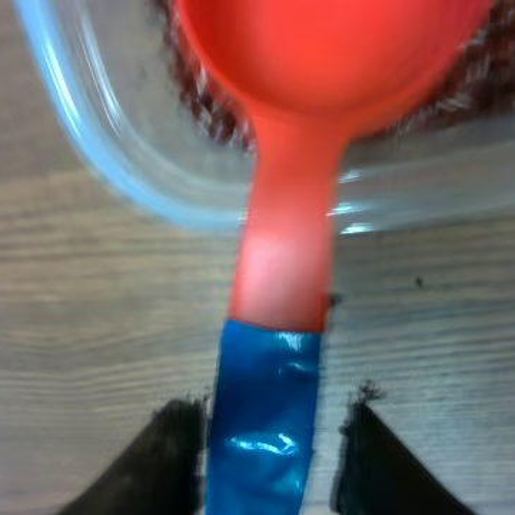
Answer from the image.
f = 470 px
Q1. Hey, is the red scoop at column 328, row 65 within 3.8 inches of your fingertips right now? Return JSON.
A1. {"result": true}

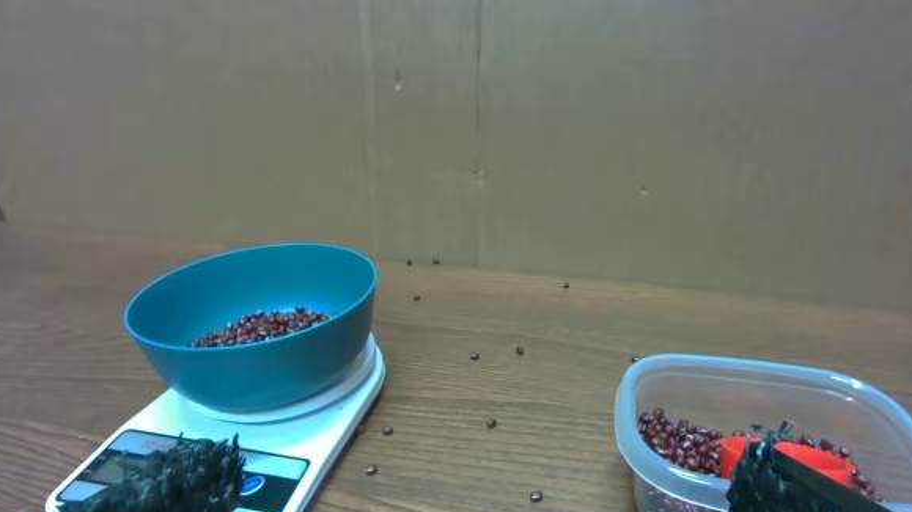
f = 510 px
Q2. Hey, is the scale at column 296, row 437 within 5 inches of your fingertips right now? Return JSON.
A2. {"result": false}

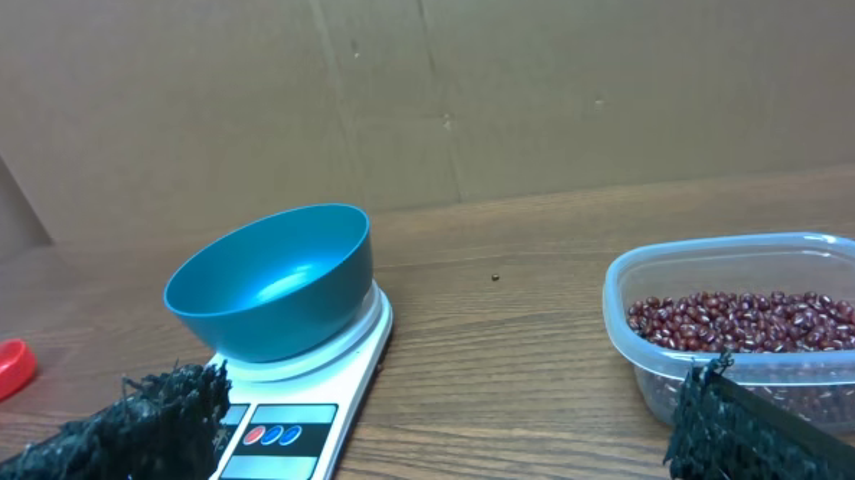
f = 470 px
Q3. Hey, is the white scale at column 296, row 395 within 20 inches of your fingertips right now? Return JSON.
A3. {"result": true}

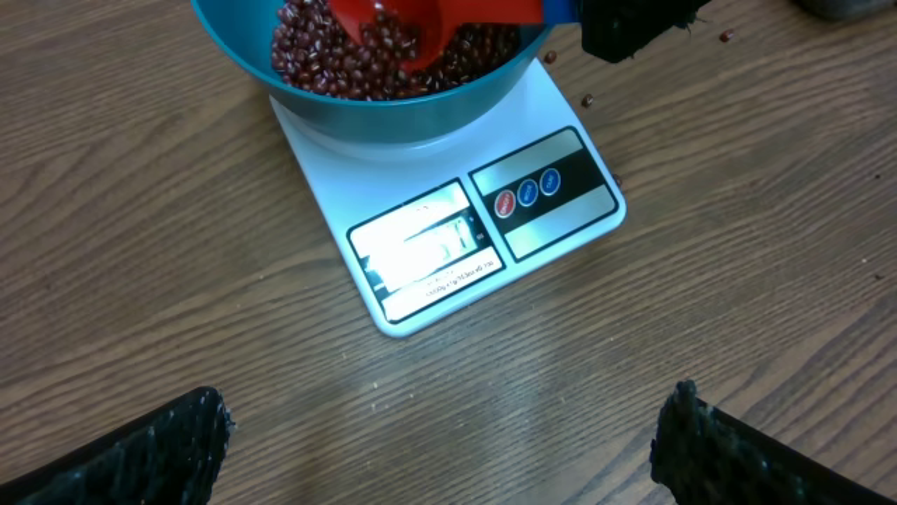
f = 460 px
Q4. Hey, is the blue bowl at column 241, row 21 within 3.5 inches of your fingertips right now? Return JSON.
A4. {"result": false}

